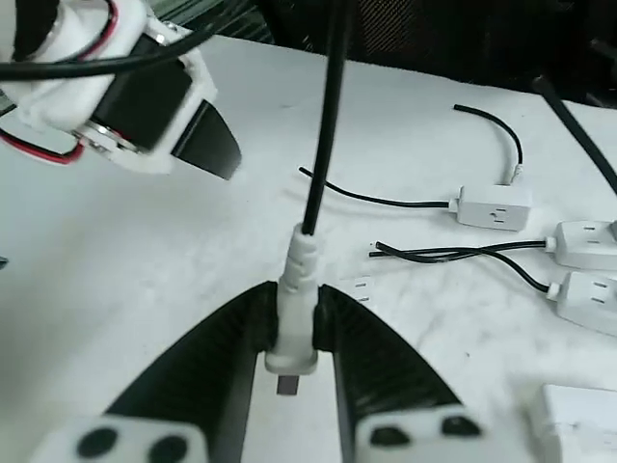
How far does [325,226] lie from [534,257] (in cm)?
15.6

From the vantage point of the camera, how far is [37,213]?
0.443m

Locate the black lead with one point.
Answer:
(322, 145)

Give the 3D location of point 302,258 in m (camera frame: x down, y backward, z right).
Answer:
(0.009, -0.122, 0.000)

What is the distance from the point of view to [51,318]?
1.136 feet

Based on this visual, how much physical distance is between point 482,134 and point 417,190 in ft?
0.304

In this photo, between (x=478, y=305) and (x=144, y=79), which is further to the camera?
(x=478, y=305)

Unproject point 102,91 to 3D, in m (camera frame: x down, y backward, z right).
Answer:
(-0.046, -0.152, -0.069)

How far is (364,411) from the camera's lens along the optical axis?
0.083 meters

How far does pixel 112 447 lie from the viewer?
0.070 meters

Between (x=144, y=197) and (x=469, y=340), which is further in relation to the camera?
(x=144, y=197)

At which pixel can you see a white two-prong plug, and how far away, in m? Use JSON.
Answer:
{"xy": [292, 332], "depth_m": 0.129}

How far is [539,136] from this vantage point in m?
0.392

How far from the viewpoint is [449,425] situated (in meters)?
0.077

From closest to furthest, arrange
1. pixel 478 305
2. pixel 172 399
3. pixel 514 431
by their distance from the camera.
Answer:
pixel 172 399, pixel 514 431, pixel 478 305

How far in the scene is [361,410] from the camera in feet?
0.271

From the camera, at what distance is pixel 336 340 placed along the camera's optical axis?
0.110 metres

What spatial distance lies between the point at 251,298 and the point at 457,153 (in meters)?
0.322

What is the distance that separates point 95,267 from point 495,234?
324 mm
